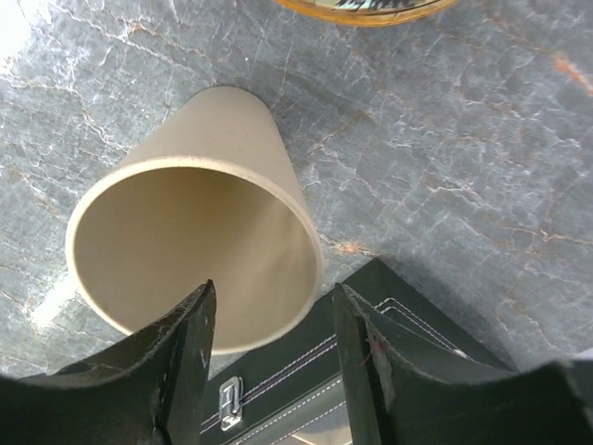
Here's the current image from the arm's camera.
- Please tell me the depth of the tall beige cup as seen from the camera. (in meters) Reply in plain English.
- 0.226 m or so.
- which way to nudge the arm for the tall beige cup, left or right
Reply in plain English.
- Left, that's it.
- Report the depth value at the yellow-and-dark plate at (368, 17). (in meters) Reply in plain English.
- That's 0.173 m.
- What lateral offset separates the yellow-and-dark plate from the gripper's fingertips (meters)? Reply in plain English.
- About 0.043 m right, I think.
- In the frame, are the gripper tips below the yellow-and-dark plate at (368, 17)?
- Yes.
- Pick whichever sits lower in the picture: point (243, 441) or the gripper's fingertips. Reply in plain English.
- In the picture, point (243, 441) appears lower than the gripper's fingertips.
